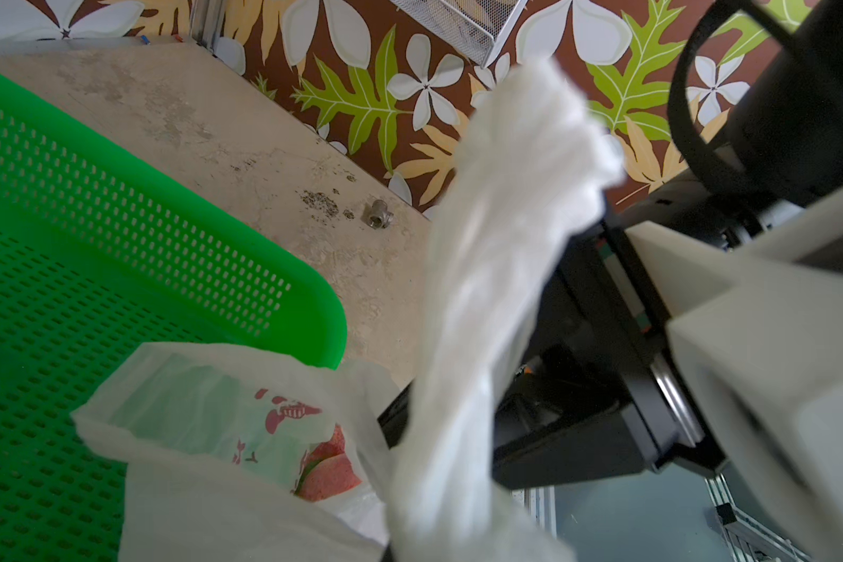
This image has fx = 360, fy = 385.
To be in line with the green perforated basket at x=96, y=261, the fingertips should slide 31.3 centimeters to the left.
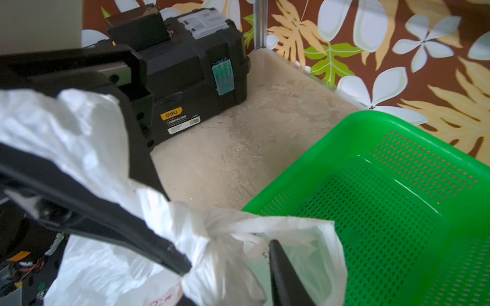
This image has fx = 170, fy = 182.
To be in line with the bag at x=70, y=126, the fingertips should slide 5.2 centimeters to the left.
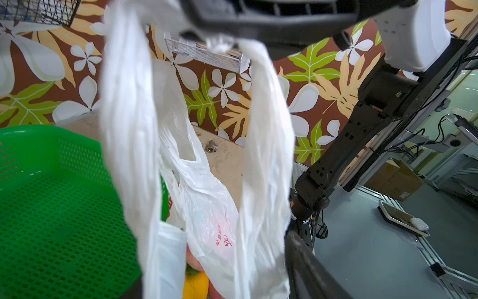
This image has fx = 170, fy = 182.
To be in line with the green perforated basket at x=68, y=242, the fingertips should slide 29.5 centimeters to the left.
